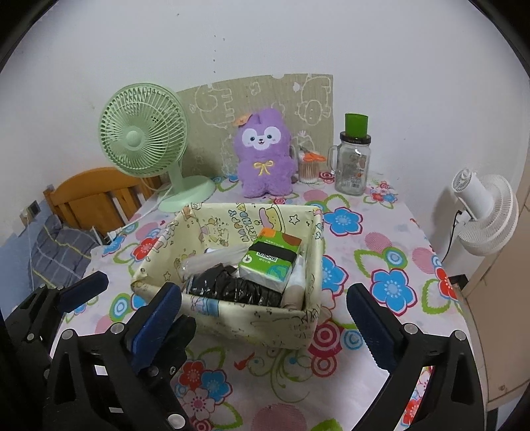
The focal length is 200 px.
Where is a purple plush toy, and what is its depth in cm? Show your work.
Pixel: (265, 156)
Edge pixels: (237, 156), (290, 150)
Size in the image = √((290 − 237)² + (156 − 150)²) = 53 px
Real size ≈ 12.4 cm
Distance from the camera = focal length × real size ÷ size in the image = 200 × 12.4 ÷ 53 = 46.8 cm
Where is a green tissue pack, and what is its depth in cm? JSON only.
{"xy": [270, 259], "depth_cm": 21.9}
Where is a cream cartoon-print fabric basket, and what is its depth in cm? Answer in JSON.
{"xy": [252, 327], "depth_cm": 16.7}
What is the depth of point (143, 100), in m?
0.280
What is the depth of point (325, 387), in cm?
16.3
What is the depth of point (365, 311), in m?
0.086
